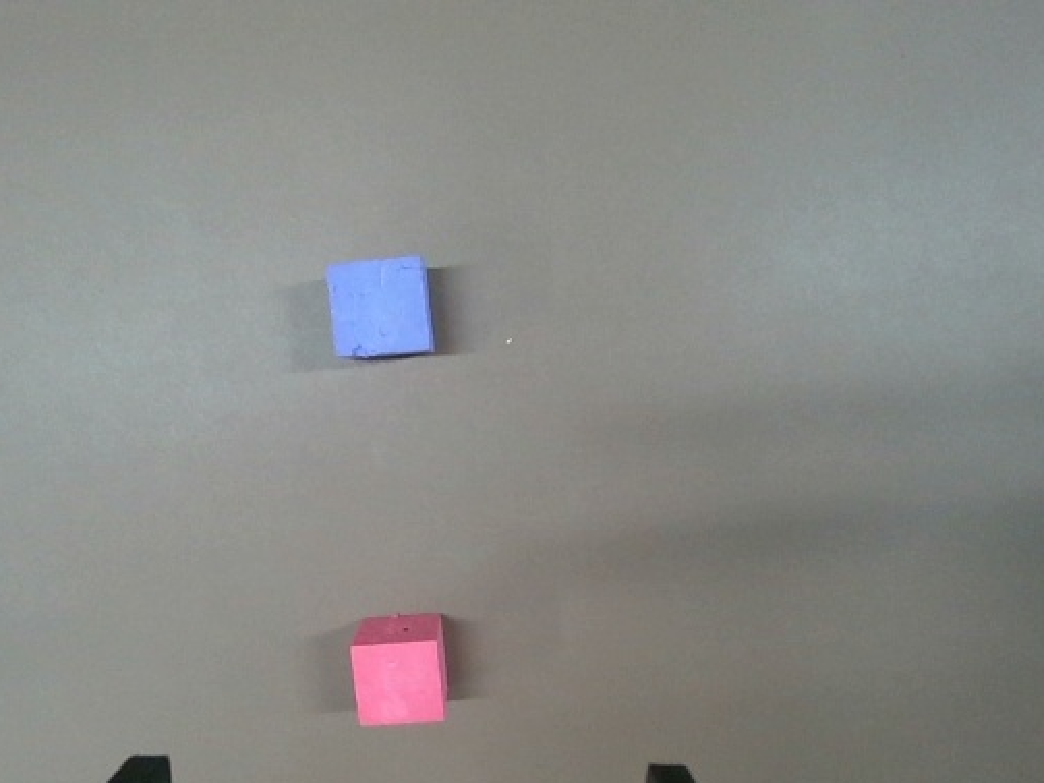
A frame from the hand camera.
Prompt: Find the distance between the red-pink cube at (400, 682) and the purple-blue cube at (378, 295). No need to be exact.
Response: Roughly 0.26 metres.

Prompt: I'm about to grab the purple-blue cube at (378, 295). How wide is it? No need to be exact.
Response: Roughly 0.06 metres.

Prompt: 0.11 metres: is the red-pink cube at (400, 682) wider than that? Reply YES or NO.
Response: NO.

